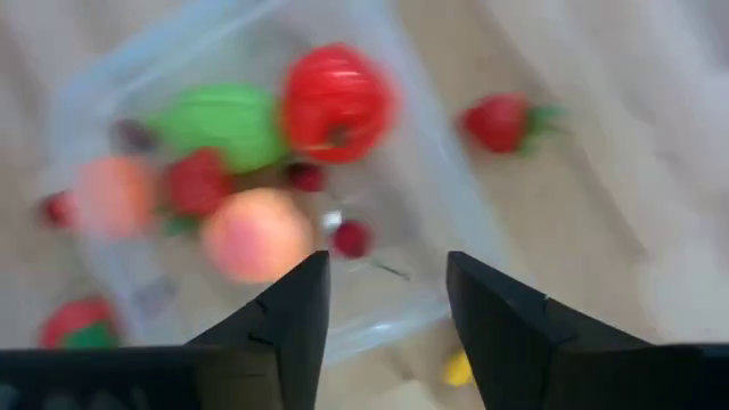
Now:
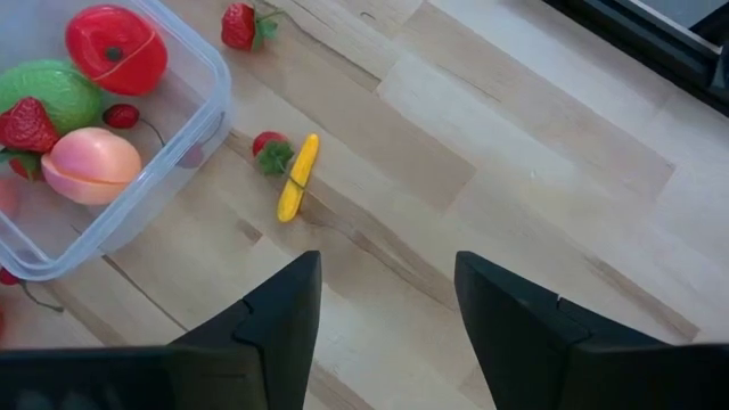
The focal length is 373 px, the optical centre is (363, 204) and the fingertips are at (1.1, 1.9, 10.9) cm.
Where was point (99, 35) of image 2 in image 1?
[323, 104]
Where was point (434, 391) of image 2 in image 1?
out of view
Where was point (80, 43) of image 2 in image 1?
[298, 109]
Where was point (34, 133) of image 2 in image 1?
[205, 199]
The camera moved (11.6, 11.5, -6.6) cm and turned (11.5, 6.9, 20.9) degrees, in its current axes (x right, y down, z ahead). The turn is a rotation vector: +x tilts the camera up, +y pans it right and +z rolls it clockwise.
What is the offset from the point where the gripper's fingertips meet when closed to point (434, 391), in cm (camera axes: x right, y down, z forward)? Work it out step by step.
In image 1: out of view, so can't triangulate
Depth ≈ 25.0 cm
Right of the camera = (x - centre x) · depth / focal length = (434 - 363) · 25.0 / 373 = 4.8 cm
Down from the camera = (y - centre y) · depth / focal length = (391 - 204) · 25.0 / 373 = 12.5 cm
From the fingertips = (right, down, depth) - fingertips = (4.8, 12.5, 25.0) - (1.1, 1.9, 10.9) = (3.7, 10.6, 14.1) cm
Is that point where the fingertips would close? no
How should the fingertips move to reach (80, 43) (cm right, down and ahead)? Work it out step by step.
In image 1: (298, 109)
Lens distortion: small
With the camera's turn undone = (298, 109) rotated by (-11.5, -6.9, -20.9) degrees = (237, 220)
Parallax in y = 220 - 43 = 177 px
Pixels from centre = 220 - 204 = 16 px
Depth = (focal length · move down - pixels from centre · move ahead) / parallax = (373 · 11.5 - 16 · (-6.6)) / 177 = (4289.5 - (-105.6)) / 177 = 4395.1 / 177 = 24.8 cm
Right of the camera ≈ -19.1 cm
Down from the camera ≈ -10.9 cm
From the fingertips = (right, down, depth) - fingertips = (-19.1, -10.9, 24.8) - (1.1, 1.9, 10.9) = (-20.2, -12.8, 13.9) cm
Is that point where the fingertips would close? no
